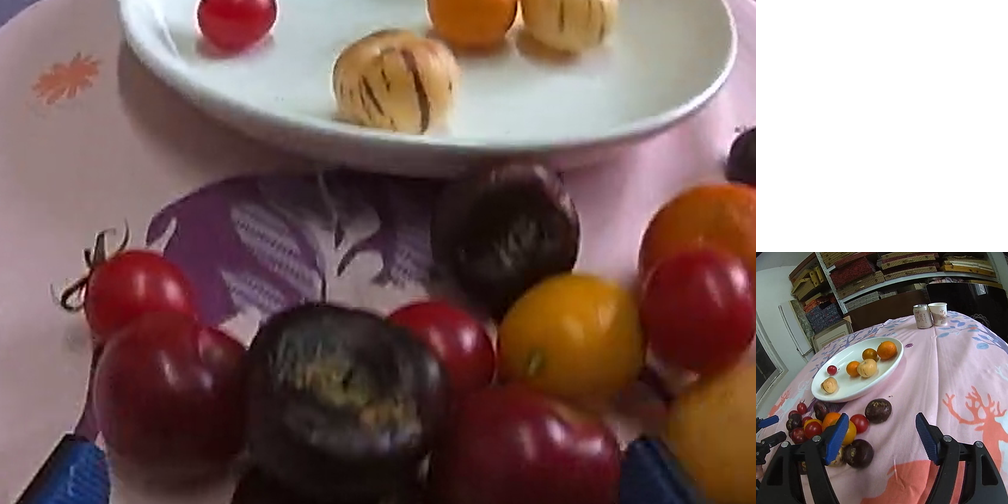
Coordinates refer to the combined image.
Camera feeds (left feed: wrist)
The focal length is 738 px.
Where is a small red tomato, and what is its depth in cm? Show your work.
Pixel: (237, 14)
Opposite edges: (199, 24), (277, 8)
Span in pixels = sqrt((277 - 199)**2 + (24 - 8)**2) = 80 px
Physical span ~ 3.1 cm
Distance from the camera = focal length * physical span / span in pixels = 738 * 3.1 / 80 = 28.6 cm
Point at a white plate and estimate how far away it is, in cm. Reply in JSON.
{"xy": [683, 65], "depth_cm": 27.0}
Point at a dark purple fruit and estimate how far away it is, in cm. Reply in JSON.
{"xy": [344, 398], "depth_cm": 14.3}
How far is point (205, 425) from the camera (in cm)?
15.5
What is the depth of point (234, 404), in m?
0.16
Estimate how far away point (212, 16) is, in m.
0.27
